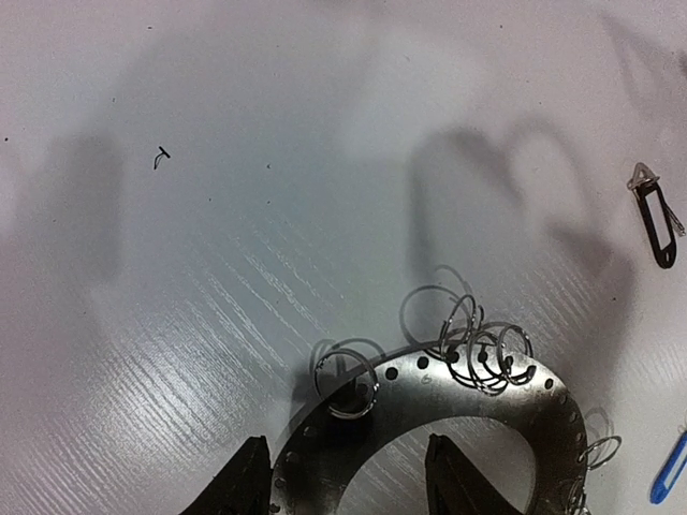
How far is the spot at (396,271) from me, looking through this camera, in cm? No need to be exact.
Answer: around 12 centimeters
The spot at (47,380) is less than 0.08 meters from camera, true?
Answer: no
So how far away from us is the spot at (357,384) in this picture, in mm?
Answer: around 118 millimeters
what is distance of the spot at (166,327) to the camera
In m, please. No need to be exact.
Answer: around 0.12 meters
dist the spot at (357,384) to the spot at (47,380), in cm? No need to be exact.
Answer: around 12 centimeters
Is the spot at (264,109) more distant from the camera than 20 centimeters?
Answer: no
